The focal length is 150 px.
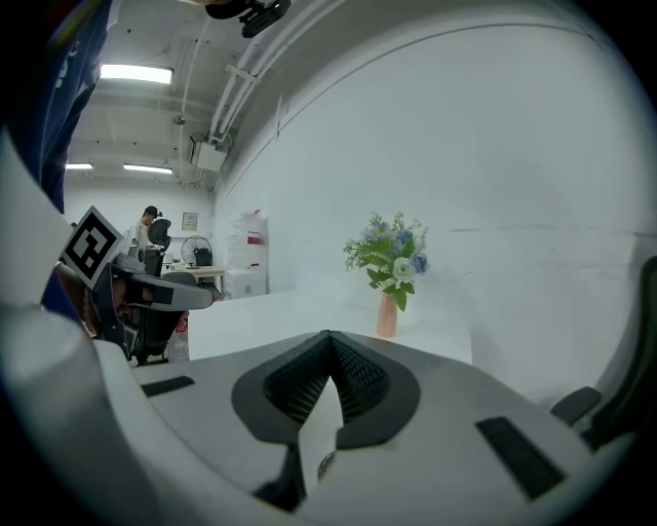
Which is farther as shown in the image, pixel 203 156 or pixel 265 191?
pixel 203 156

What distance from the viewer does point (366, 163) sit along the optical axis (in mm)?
624

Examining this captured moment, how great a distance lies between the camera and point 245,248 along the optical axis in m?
1.17

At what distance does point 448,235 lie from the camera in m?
0.42

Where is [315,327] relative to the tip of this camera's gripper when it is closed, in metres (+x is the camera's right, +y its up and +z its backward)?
(-0.042, -0.173, -0.362)

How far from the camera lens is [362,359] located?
0.07 meters

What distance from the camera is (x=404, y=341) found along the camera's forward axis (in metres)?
0.37

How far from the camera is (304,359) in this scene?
7.7cm

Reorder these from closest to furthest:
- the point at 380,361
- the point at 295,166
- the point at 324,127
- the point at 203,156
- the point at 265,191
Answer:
the point at 380,361 < the point at 324,127 < the point at 295,166 < the point at 265,191 < the point at 203,156

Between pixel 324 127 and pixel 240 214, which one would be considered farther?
pixel 240 214

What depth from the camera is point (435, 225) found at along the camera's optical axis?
451 mm

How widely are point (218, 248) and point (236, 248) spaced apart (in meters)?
2.74

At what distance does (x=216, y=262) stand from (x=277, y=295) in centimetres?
367.8

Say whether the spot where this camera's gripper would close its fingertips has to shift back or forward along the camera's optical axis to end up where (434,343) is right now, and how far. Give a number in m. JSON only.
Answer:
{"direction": "forward", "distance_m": 0.228}

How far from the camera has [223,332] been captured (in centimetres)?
38.4

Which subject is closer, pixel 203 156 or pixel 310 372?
pixel 310 372

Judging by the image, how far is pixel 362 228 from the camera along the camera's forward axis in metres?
0.64

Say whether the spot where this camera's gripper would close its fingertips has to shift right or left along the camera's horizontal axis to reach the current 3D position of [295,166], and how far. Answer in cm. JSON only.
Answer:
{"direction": "left", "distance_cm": 25.0}

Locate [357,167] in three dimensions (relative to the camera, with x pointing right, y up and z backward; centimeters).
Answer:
(12.4, 40.9, -65.8)

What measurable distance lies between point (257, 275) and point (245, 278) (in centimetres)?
9.7

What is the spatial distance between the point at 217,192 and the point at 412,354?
5.07 m

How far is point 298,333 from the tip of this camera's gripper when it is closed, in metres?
0.38

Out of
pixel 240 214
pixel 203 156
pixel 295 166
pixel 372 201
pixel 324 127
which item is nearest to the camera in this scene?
pixel 372 201

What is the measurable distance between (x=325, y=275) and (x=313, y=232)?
9.97 inches

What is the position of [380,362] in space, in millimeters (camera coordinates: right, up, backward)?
(24, -52, -66)

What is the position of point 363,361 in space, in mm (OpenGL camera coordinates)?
(17, -54, -71)

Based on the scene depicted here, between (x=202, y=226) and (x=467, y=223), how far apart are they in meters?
5.58
